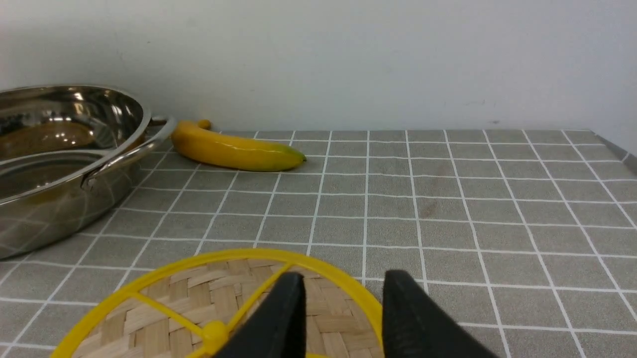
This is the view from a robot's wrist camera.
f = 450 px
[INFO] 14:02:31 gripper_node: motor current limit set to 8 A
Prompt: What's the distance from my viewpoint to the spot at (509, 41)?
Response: 50.6 centimetres

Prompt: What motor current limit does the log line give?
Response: 8 A

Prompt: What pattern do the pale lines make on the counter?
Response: The pale lines form a grid of squares across the grey counter.

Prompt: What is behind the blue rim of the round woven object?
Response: The rim is yellow, not blue.

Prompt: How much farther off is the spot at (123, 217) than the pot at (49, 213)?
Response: 6.1 centimetres

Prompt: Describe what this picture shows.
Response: A shiny metal bowl, a yellow banana-like item with a green tip, and a round woven object with a yellow rim sit on a grey surface with pale lines, with dark gripper tips at the bottom.

